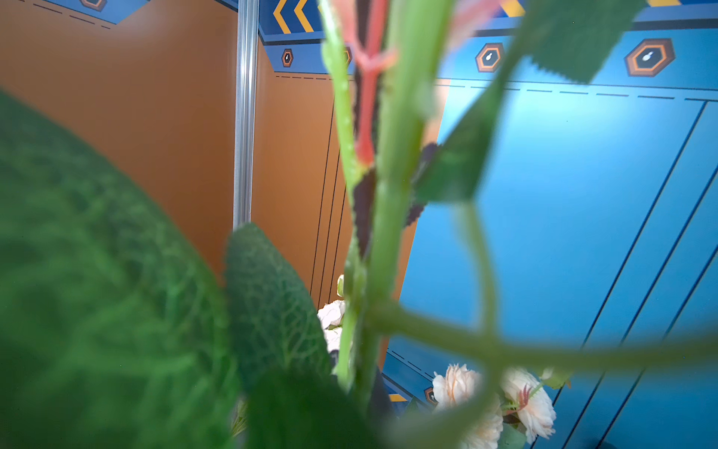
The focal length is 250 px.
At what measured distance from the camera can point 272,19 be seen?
0.704m

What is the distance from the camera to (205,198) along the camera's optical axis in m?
0.792

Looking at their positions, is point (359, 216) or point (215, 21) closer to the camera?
point (359, 216)

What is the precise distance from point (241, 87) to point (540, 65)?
86.9 cm

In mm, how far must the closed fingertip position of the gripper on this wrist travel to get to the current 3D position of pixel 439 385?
234

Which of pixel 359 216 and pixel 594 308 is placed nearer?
pixel 359 216

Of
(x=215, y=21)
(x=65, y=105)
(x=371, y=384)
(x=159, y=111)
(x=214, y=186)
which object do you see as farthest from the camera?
(x=214, y=186)

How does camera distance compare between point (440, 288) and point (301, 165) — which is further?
point (301, 165)

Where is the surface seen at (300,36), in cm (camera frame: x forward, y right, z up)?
(65.8, -13.2, 44.5)

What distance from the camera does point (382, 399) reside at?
2.73 inches

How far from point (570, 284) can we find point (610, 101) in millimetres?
268

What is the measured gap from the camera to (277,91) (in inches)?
28.88

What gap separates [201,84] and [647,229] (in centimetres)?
97.2

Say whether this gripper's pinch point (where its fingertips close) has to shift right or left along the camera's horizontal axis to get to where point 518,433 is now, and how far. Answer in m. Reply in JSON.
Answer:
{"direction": "right", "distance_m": 0.167}

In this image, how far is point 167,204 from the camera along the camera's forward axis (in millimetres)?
710

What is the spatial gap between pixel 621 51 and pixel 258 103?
0.807 meters

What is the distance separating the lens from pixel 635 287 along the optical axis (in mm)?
382

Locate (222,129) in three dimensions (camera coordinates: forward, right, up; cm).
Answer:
(77.5, -39.6, 25.9)

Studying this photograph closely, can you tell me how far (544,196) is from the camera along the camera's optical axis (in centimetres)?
42.3

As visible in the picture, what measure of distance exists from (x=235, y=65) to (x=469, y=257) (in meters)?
0.809

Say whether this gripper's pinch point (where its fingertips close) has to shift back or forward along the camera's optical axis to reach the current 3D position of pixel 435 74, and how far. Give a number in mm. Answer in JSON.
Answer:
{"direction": "back", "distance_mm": 38}

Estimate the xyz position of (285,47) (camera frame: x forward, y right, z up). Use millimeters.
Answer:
(693, -181, 441)

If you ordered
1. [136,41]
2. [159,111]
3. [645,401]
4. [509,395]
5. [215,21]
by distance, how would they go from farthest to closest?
[215,21]
[159,111]
[136,41]
[645,401]
[509,395]

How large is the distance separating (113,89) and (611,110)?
0.929 meters

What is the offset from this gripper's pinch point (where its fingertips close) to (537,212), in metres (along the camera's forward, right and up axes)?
(0.338, 0.320, 0.061)

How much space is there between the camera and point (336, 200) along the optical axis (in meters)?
0.674

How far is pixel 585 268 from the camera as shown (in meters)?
0.410
